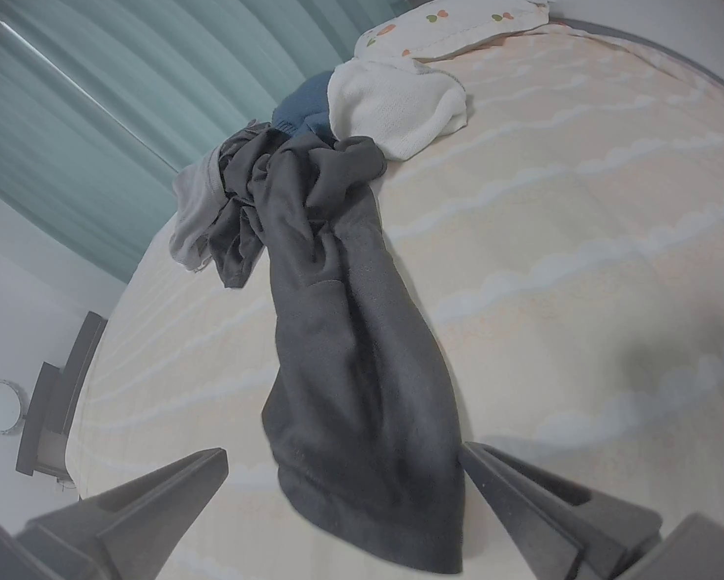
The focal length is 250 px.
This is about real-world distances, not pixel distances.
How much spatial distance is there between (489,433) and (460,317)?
0.199 feet

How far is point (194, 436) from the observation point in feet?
0.601

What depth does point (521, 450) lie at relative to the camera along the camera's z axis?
0.085 metres

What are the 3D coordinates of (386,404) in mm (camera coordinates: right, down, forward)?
(12, 51, 108)

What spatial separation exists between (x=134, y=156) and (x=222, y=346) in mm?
1904

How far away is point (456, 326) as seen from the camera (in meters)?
0.132

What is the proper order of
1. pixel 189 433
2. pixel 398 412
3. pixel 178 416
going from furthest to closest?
pixel 178 416
pixel 189 433
pixel 398 412

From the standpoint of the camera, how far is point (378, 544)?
75 millimetres

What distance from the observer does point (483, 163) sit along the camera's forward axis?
194 millimetres

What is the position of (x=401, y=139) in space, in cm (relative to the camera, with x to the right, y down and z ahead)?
(4.2, -15.5, 24.7)

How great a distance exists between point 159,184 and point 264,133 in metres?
1.697

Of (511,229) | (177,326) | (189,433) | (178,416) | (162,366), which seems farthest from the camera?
(177,326)

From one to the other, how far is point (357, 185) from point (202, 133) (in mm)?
1588

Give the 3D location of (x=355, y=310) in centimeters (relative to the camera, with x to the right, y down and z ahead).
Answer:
(-0.4, 1.2, 15.3)

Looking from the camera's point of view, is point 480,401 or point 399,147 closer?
point 480,401

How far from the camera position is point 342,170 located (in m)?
0.220

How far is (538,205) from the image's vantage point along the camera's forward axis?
0.483ft

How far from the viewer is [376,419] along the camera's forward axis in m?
0.104

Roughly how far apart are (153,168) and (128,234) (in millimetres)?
776

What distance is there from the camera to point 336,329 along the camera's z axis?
5.33 inches

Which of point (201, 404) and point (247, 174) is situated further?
point (247, 174)

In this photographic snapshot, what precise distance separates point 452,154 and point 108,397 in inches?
32.08
